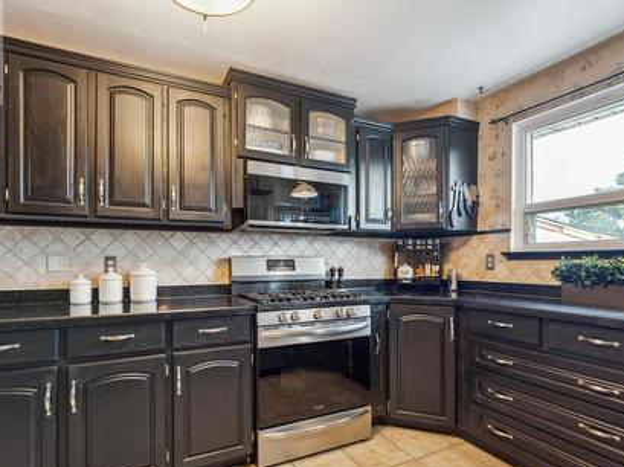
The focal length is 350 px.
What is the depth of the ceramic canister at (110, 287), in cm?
203.9
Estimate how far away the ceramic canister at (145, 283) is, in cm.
211.9
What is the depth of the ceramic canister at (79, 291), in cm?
199.0
